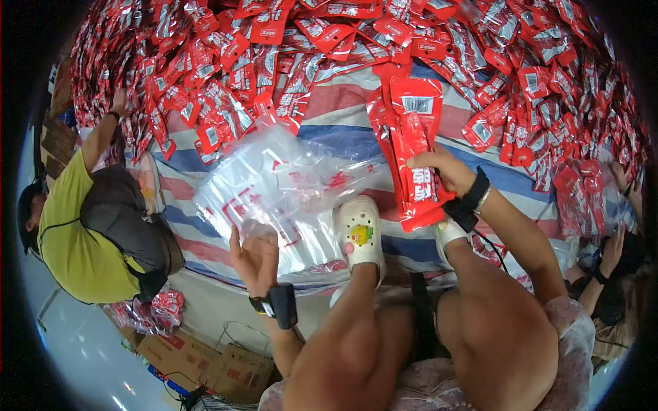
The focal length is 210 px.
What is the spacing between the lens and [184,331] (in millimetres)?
1073

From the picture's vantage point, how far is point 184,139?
490 mm

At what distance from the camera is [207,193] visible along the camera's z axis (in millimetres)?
534

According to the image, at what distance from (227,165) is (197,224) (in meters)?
0.274

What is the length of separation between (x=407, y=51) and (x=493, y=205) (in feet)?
1.078

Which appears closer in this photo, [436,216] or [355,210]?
[436,216]

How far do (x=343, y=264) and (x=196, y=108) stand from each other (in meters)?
0.592

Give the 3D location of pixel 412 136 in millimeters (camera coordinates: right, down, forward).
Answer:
(106, -112, 281)

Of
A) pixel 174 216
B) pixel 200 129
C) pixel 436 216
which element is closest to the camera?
pixel 436 216

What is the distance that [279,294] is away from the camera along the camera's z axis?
278 mm

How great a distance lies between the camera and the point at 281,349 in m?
0.301

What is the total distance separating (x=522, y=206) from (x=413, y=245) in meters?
0.375

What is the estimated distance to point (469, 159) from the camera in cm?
41.9

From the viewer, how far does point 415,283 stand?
39.8 cm

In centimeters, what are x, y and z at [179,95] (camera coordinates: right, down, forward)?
(-46.6, -34.3, 40.7)

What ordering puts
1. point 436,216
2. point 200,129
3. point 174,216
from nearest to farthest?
point 436,216 → point 200,129 → point 174,216

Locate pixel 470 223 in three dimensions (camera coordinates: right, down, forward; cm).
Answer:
(22.4, 1.9, 31.0)

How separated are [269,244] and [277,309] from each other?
112 mm

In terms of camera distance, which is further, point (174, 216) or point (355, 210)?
point (174, 216)

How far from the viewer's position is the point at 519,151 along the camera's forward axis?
36.7 cm

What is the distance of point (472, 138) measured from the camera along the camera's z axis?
0.388m

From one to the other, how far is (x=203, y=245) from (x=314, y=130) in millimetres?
567
